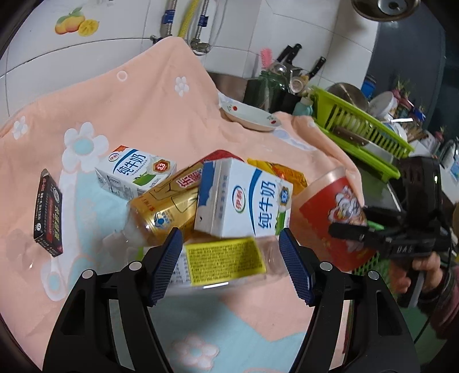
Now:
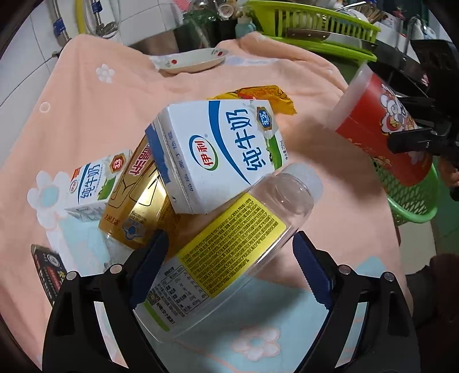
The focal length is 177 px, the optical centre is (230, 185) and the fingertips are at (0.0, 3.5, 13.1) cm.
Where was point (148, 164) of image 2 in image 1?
[194, 185]
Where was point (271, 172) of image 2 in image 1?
[271, 235]
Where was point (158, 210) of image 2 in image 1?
[186, 218]
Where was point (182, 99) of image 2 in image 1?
[228, 146]
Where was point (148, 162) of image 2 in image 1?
[195, 184]
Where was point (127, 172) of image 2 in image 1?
[174, 180]
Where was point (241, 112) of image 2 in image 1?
[271, 185]
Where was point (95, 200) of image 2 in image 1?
[130, 181]
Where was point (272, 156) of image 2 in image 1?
[277, 224]
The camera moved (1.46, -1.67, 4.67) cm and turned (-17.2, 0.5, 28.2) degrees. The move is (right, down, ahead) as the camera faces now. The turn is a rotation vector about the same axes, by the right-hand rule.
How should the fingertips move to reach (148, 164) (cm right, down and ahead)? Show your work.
In image 1: (194, 185)
Lens distortion: too large to triangulate
Depth by eye ≈ 12.1 cm
Right of the camera ≈ -6.1 cm
Down from the camera ≈ -1.5 cm
From the fingertips = (right, down, depth) − fingertips = (-6.1, -1.5, 12.1) − (0.0, 3.5, 13.1) = (-6.1, -5.0, -1.0) cm
Would closing now pinch that exact spot? no
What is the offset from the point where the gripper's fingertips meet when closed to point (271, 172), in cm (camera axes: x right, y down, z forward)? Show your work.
In image 1: (271, 235)
Lens distortion: too large to triangulate
Depth by eye ≈ 12.2 cm
Right of the camera = (x − centre x) × depth / focal length = (271 − 230) × 12.2 / 177 = 2.8 cm
Down from the camera = (y − centre y) × depth / focal length = (172 − 185) × 12.2 / 177 = -0.9 cm
From the fingertips = (right, down, depth) − fingertips = (2.8, -0.9, 12.2) − (0.0, 3.5, 13.1) = (2.8, -4.4, -0.9) cm
Would closing now pinch that exact spot? no
